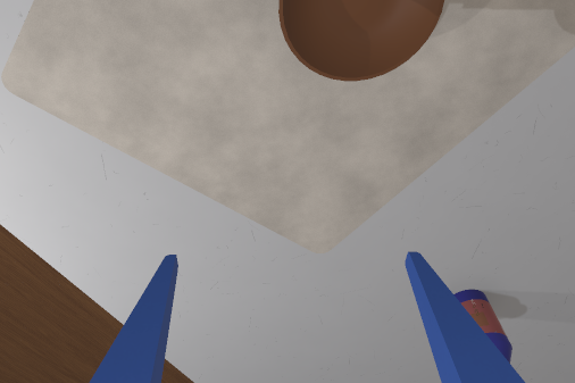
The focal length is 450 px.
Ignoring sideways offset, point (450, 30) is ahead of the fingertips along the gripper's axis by 10 in.
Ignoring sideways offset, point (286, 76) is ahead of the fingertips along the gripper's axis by 10 in.
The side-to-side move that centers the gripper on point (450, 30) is 6 in to the right.
